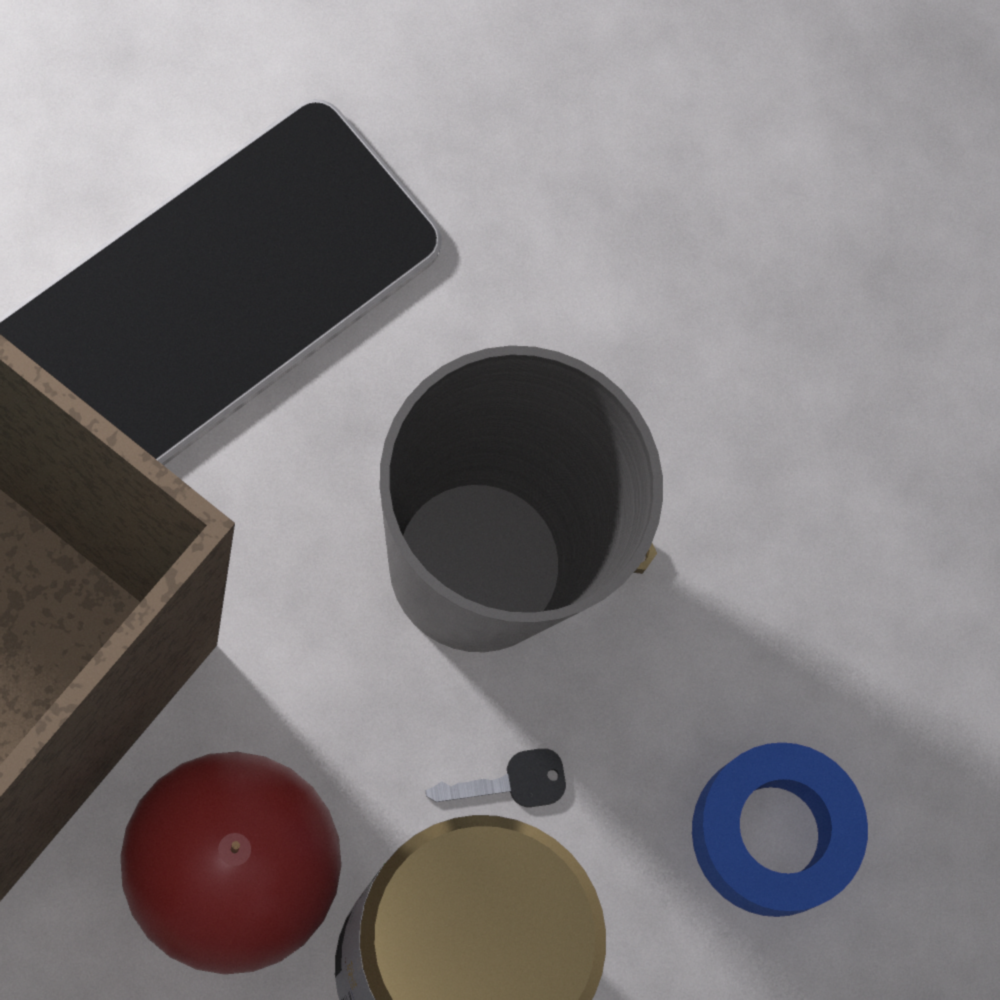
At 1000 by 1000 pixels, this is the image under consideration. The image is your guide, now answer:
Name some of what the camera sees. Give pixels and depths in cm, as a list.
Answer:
- cup (514, 495): 92.1 cm

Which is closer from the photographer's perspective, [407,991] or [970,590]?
[407,991]

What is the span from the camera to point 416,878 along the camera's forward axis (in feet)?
2.545

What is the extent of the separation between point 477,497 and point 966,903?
0.726ft

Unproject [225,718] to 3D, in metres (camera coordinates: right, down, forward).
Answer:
(-0.093, 0.074, 0.891)

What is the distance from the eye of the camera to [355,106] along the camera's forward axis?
955mm

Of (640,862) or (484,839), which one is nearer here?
(484,839)

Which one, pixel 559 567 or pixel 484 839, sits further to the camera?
pixel 559 567

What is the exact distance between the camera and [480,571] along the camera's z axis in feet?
2.993

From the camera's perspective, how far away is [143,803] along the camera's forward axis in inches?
32.86

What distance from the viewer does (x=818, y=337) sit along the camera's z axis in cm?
95.6

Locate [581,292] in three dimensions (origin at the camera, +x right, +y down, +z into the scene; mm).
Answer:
(30, -75, 948)

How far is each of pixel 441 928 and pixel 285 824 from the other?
0.246 ft

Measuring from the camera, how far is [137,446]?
73.6cm

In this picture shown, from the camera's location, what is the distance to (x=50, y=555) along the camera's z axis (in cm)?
89.4

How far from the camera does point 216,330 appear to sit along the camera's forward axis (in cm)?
91.7

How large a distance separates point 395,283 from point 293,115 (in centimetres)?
7.3

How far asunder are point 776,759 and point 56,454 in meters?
0.271
